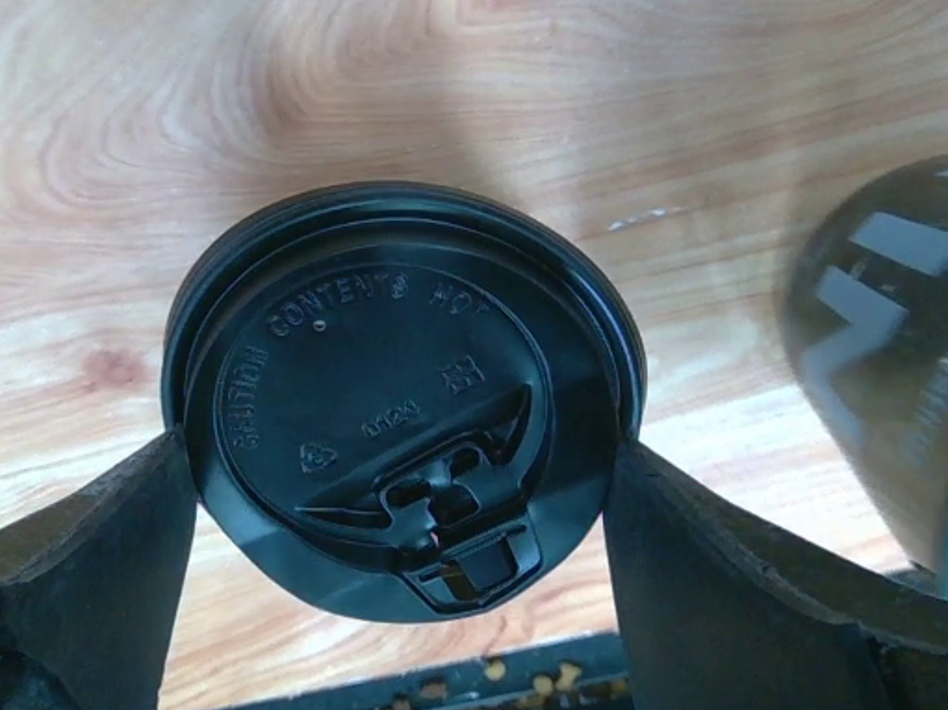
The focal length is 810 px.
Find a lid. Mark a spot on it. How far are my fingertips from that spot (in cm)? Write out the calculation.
Where the fingertips would meet: at (401, 454), depth ≈ 14.9 cm
Lid: at (409, 362), depth ≈ 14.0 cm
Forward = object depth - fingertip depth = 14.0 - 14.9 = -0.9 cm
Right of the fingertips ≈ 0.1 cm
Down from the fingertips ≈ -1.7 cm
Distance = √(forward² + right² + down²) = √((-0.9)² + 0.1² + (-1.7)²) = 1.9 cm
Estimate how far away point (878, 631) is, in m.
0.066
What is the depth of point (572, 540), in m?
0.154
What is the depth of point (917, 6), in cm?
16.2
